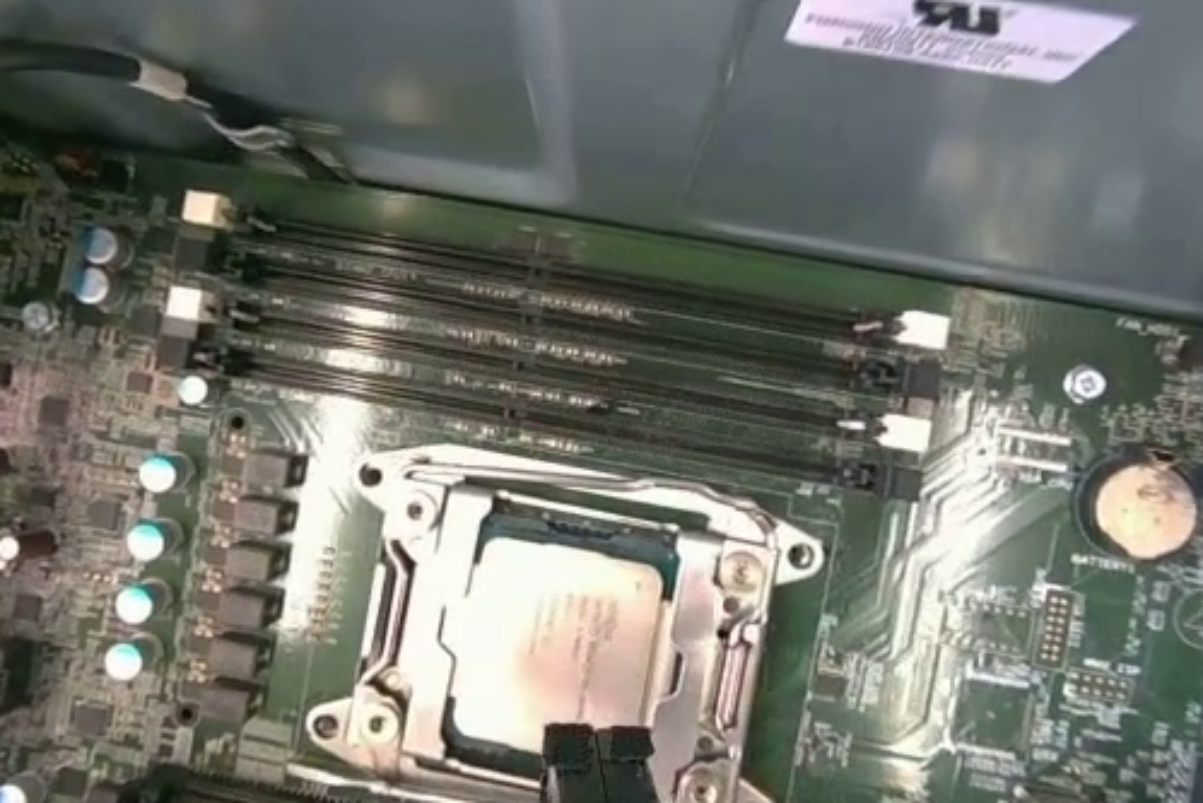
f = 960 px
Guess how far the cpu cover is from the lens.
(A) 20.4 cm
(B) 13.9 cm

A

I'd like to know the width of the coin battery.

2.3 cm

From where this photo was taken, how far away is the coin battery?
(A) 19.4 cm
(B) 9.4 cm

A

